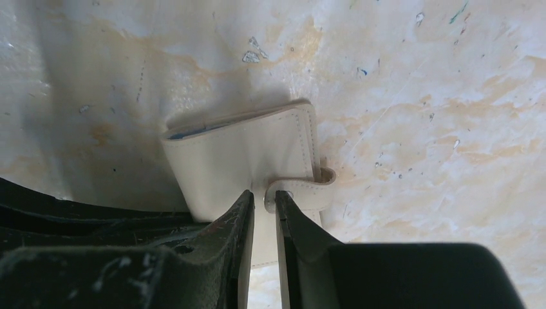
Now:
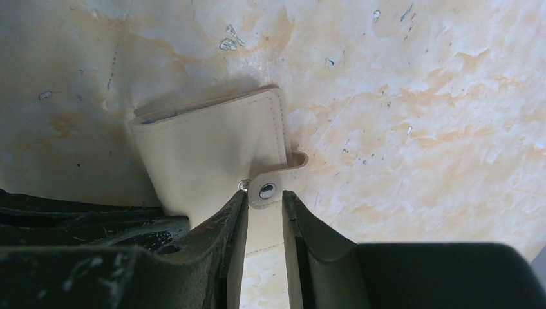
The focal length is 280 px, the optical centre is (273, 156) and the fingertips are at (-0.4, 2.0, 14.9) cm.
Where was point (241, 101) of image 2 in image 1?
[268, 118]
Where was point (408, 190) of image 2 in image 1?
[452, 207]
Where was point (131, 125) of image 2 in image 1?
[161, 139]
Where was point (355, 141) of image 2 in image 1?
[389, 154]
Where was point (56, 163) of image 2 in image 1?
[96, 168]
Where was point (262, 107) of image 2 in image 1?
[288, 124]
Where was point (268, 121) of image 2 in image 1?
[295, 138]
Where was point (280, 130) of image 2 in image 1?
[307, 145]
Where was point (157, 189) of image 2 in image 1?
[186, 197]
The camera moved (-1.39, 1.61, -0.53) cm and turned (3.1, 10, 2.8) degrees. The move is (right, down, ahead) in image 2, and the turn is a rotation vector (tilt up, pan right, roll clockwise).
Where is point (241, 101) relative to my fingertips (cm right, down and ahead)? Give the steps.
Same point in image 1: (268, 118)
Lens distortion: small
Corrected for the turn = (268, 118) rotated by (-3.1, -10, -2.8) degrees = (217, 134)
Disparity in y = 134 - 101 = 33 px
Pixels from centre = 134 - 156 = -22 px
Depth = (focal length * move down - pixels from centre * move ahead) / disparity = (280 * 1.61 - (-22) * (-0.53)) / 33 = (450.8 - 11.66) / 33 = 439.14 / 33 = 13.3 cm
Right of the camera = (x - centre x) * depth / focal length = (241 - 273) * 13.3 / 280 = -1.5 cm
Down from the camera = (y - centre y) * depth / focal length = (101 - 156) * 13.3 / 280 = -2.6 cm
From the fingertips = (right, down, depth) - fingertips = (-1.5, -2.6, 13.3) - (-0.4, 2.0, 14.9) = (-1.1, -4.6, -1.6) cm
Would the fingertips close on that exact spot? no
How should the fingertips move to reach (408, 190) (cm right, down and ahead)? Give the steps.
Same point in image 1: (452, 207)
Lens distortion: small
Corrected for the turn = (452, 207) rotated by (-3.1, -10, -2.8) degrees = (393, 211)
Disparity in y = 211 - 190 = 21 px
Pixels from centre = 211 - 156 = 55 px
Depth = (focal length * move down - pixels from centre * move ahead) / disparity = (280 * 1.61 - 55 * (-0.53)) / 21 = (450.8 - (-29.15)) / 21 = 479.95 / 21 = 22.9 cm
Right of the camera ~ 11.2 cm
Down from the camera ~ 2.9 cm
From the fingertips = (right, down, depth) - fingertips = (11.2, 2.9, 22.9) - (-0.4, 2.0, 14.9) = (11.6, 0.9, 8.0) cm
Would the fingertips close on that exact spot? no
